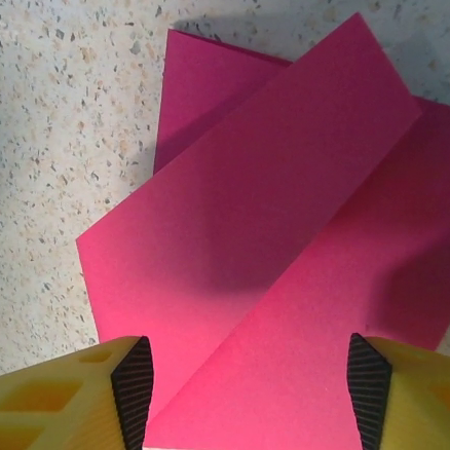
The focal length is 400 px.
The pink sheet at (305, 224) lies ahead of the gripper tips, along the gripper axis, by 0.4 inches.
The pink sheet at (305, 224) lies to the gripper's right.
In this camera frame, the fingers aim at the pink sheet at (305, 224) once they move up.
